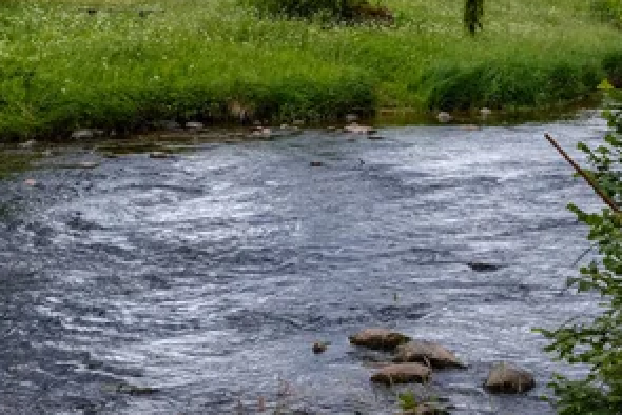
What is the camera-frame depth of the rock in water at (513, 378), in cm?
777.0
